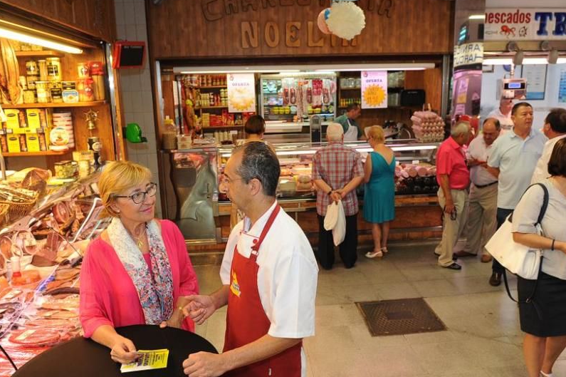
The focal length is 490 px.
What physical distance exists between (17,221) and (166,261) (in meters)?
1.41

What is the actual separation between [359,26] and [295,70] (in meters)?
2.90

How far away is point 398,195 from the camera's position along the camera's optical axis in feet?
22.6

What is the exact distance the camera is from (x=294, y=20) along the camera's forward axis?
23.7 ft

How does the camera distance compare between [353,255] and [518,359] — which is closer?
[518,359]

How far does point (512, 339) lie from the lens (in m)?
4.29

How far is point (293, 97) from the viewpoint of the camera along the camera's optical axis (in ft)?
31.6

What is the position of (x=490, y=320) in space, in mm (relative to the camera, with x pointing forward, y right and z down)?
(4668, 2026, 1284)

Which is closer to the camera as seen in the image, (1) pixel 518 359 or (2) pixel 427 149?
(1) pixel 518 359

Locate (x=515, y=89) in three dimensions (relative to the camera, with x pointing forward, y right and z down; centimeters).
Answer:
(837, 400, -170)

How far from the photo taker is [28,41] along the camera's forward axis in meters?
4.22

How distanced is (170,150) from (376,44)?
137 inches

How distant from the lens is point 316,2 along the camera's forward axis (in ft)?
23.7

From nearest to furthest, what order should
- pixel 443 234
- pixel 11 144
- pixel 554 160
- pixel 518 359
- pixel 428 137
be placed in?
pixel 554 160
pixel 518 359
pixel 11 144
pixel 443 234
pixel 428 137

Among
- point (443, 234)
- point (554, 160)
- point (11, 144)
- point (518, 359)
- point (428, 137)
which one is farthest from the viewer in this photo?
point (428, 137)

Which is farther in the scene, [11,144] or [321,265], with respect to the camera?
[321,265]

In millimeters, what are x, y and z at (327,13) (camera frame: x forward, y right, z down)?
(5490, 503, -1947)

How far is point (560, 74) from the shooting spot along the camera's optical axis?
11271 millimetres

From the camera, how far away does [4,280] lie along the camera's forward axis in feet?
9.98

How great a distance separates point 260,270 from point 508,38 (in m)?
7.32

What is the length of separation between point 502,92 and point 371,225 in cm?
372

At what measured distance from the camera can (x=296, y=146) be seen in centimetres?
716

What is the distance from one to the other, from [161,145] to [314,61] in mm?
2686
